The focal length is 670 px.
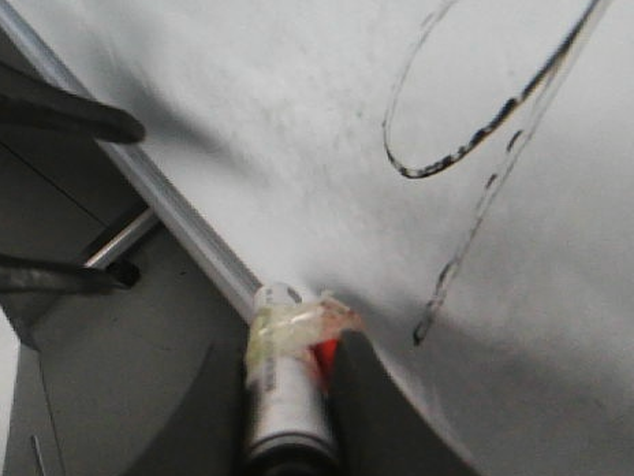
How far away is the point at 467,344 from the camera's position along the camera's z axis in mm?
209

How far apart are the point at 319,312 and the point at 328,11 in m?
0.122

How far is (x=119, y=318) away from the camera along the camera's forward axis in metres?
1.385

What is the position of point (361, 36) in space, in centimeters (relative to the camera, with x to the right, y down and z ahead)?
(1.4, -6.3, 20.7)

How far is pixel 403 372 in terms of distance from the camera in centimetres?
23.4

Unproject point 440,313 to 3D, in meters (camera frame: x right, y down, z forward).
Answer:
(0.039, 0.024, 0.214)

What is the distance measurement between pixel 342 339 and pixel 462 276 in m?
0.103

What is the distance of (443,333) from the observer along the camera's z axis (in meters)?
0.215

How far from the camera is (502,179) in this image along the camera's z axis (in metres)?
0.185

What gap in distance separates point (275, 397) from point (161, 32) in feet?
0.776

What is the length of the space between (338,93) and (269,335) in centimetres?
12.3

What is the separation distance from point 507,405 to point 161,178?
0.197 meters

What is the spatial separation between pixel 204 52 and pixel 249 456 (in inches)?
8.51

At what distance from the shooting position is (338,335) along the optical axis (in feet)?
0.374

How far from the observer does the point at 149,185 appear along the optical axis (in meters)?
0.331

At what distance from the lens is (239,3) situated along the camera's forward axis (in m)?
0.245

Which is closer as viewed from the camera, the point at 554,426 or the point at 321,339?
the point at 321,339

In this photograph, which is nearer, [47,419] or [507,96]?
[507,96]

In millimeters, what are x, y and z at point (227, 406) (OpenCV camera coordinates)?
(-12, 22, 89)

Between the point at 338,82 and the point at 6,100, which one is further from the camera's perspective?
the point at 338,82

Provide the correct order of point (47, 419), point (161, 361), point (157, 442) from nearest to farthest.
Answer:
point (157, 442) < point (47, 419) < point (161, 361)

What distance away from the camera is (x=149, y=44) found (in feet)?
0.994

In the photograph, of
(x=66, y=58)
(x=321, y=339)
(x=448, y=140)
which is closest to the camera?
(x=321, y=339)
